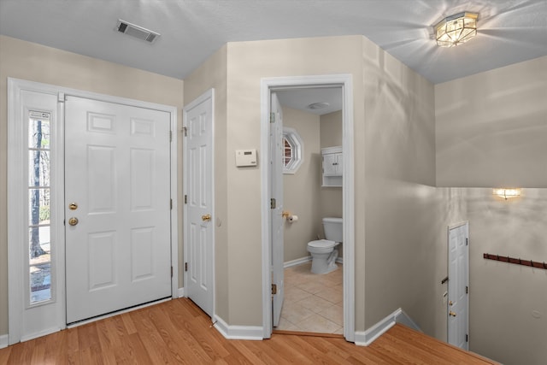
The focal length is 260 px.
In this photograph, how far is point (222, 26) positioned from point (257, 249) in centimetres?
174

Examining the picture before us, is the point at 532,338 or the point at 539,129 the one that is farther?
the point at 532,338

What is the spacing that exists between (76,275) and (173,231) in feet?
2.94

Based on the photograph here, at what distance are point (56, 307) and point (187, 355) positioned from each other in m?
1.27

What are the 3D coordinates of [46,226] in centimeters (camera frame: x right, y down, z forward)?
(-193, 38, 221)

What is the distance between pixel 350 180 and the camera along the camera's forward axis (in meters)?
2.07

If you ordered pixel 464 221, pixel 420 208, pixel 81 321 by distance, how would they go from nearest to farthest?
pixel 81 321
pixel 420 208
pixel 464 221

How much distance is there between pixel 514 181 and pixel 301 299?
8.38 feet

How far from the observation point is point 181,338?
6.93 ft

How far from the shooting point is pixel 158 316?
2441mm

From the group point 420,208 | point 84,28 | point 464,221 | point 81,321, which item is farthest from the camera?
point 464,221

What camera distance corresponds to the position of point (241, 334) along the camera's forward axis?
2.11 meters

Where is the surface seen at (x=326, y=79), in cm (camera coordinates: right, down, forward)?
(43, -82, 207)

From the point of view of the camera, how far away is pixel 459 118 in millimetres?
2967

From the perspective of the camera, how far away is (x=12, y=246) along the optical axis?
204cm

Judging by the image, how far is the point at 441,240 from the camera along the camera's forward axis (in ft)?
10.7

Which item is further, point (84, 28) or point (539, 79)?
point (539, 79)

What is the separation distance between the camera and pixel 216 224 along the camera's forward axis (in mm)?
2297

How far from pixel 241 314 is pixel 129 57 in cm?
250

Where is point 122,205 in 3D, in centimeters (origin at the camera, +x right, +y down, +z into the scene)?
(-147, 23, 253)

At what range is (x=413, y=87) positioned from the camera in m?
2.70

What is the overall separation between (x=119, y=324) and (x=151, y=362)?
706 millimetres

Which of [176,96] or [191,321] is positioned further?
[176,96]
